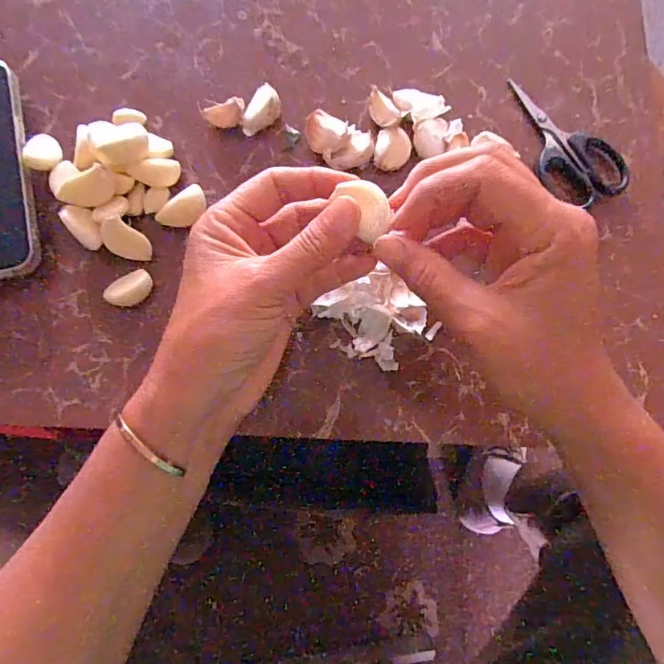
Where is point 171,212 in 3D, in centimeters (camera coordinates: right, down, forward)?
(-10.1, -7.5, 29.6)

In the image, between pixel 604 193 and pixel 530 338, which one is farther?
pixel 604 193

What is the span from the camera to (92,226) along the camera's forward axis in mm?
284

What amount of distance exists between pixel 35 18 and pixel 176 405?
0.312m

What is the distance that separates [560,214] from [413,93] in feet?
0.596

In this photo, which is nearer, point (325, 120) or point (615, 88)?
point (325, 120)

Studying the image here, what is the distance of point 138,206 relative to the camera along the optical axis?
0.300 meters

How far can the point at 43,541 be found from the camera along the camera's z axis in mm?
232

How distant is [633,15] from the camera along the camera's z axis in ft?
1.227

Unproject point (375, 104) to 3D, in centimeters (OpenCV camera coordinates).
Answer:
(3.0, -15.9, 32.9)

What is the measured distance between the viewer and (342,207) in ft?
0.728

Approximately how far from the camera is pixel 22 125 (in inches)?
11.80

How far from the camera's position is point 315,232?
0.226 meters

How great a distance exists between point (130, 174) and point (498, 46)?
28.6 centimetres

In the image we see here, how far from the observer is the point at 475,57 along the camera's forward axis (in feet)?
1.160

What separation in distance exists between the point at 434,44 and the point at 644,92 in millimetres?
165

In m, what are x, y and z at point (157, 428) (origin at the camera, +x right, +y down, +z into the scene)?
(-0.082, 0.045, 0.220)

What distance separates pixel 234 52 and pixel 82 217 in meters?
0.164

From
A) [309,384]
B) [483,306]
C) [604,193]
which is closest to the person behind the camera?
[483,306]

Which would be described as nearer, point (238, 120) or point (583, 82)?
point (238, 120)

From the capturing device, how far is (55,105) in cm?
31.8

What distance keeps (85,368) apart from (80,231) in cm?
8.3

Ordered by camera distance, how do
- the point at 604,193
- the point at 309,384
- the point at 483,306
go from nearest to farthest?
the point at 483,306
the point at 309,384
the point at 604,193
